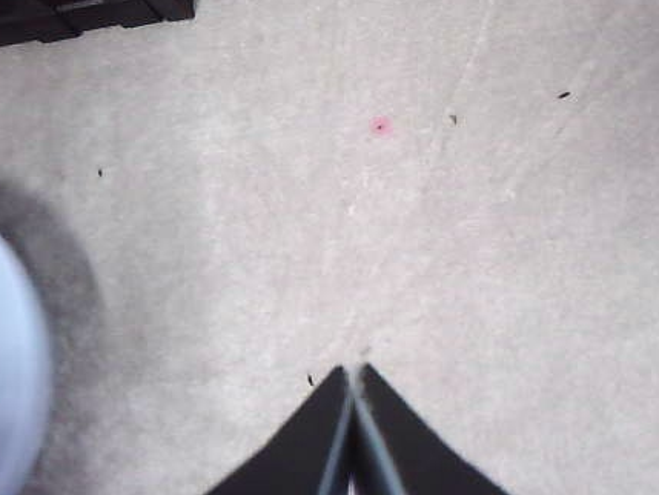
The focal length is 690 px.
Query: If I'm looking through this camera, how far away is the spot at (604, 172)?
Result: 31.6 centimeters.
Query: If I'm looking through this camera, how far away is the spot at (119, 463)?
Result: 37.2 centimeters.
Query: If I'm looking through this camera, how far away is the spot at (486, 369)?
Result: 32.5 centimeters.
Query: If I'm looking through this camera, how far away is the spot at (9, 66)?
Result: 41.2 centimeters.
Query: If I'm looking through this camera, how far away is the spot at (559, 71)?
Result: 32.5 centimeters.
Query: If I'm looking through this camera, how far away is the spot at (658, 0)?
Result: 31.6 centimeters.
